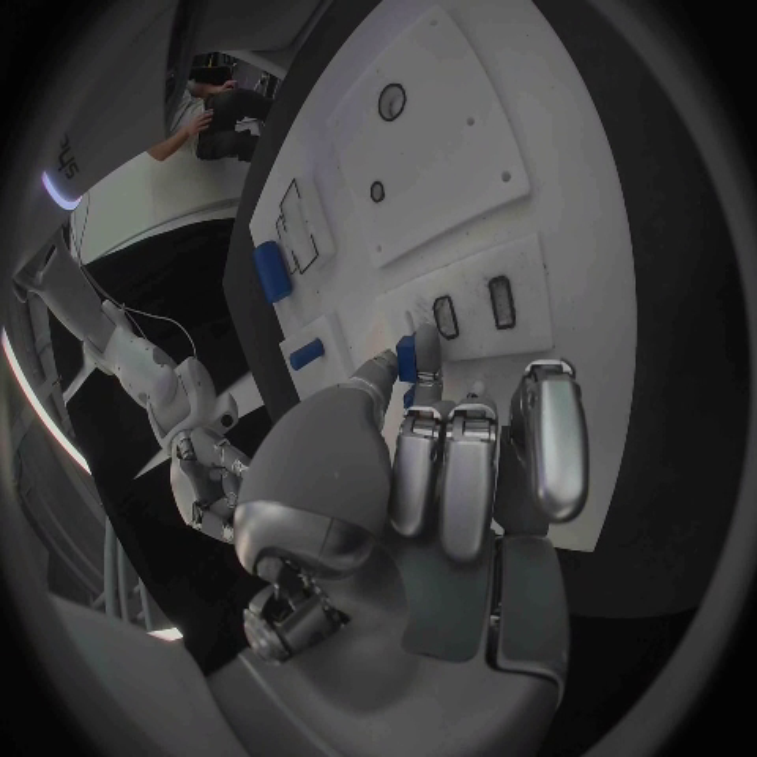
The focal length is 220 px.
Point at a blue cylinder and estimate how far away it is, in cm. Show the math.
Pixel: (272, 272)
Opposite edges: (262, 245), (282, 298)
Span in the image = sqrt((282 - 262)**2 + (298 - 245)**2) = 57 px
Physical span ~ 5.8 cm
Distance from the camera = focal length * physical span / span in the image = 220 * 5.8 / 57 = 22.4 cm
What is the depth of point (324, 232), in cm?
16.8
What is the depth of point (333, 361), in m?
0.22
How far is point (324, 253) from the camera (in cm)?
16.9
